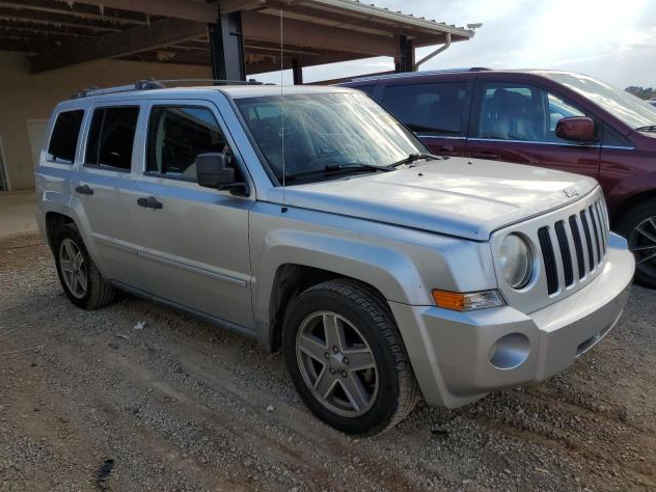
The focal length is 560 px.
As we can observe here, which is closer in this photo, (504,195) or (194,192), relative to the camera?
(504,195)

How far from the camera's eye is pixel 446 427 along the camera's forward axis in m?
3.00

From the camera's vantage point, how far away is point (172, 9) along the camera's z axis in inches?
343

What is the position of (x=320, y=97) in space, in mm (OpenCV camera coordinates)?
(-55, -1052, 3937)

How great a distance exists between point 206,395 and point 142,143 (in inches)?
73.3

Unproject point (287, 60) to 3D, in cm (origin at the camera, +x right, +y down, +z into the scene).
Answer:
(-118, -532, 1599)

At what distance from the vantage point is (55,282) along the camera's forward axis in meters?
6.15

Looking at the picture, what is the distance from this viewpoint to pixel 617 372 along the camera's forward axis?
3482 millimetres

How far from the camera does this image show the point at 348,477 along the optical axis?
2627 mm

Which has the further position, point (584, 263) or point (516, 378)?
point (584, 263)

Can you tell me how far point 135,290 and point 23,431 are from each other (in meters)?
1.43

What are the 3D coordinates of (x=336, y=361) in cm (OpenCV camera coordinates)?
(5, 61, 293)

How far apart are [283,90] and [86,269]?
2497 millimetres

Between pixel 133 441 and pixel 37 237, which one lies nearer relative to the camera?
pixel 133 441

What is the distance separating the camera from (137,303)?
522 centimetres

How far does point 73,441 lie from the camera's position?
303 centimetres

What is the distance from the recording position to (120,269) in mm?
4430

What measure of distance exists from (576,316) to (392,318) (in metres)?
0.85

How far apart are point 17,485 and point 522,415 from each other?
8.57ft

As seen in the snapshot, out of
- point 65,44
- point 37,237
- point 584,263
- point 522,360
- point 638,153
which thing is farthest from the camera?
point 65,44

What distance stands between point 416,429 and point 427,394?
0.52 m

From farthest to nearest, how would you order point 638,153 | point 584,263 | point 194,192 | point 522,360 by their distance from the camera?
point 638,153, point 194,192, point 584,263, point 522,360

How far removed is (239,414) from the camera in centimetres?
321
